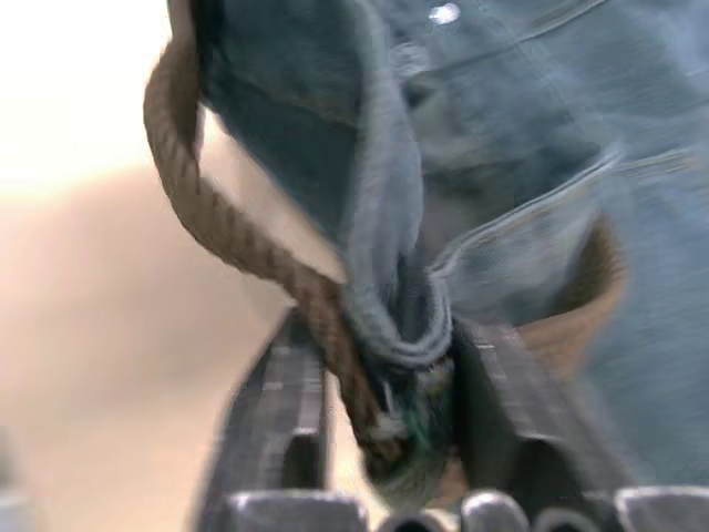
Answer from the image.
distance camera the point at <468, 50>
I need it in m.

About 0.176 metres.

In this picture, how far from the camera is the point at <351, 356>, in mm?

About 70 millimetres.

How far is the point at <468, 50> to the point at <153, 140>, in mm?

About 134 millimetres.

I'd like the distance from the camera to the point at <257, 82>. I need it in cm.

About 13.6 centimetres.

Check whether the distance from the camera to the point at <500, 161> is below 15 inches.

Yep.

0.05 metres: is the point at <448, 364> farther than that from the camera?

Yep.

